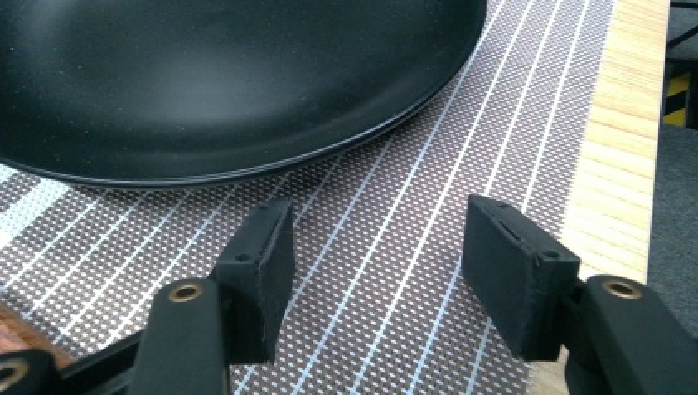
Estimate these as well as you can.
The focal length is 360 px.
I need the actual distance from the mat located at (388, 273) to the spot at (98, 221), not the on-screen one. Use cm. Tell me briefly.

~9.5 centimeters

How far away from the viewer does the spot at (98, 221) sit? Use cm. Tell me briefly.

It's roughly 11.6 centimeters from the lens.

distance camera the mat located at (388, 273)
Use cm. Tell me briefly.

The depth is 10.7 centimeters.

Estimate the camera's range to the spot at (287, 309). Use cm. Tell me briefly.

Looks like 10.2 centimeters.

Could you check if the spot at (571, 296) is closer to the camera than 11 centimeters?

yep

How far from the camera would you say the spot at (125, 201) is? Use cm. Tell me briefly.

It's roughly 12.0 centimeters from the lens.

Is the spot at (118, 112) further back in the scene than the spot at (194, 241)?

yep

In this picture, how far from the camera is the spot at (461, 130)? Use cm. Tell me briefly.

The spot at (461, 130) sits about 13.8 centimeters away.

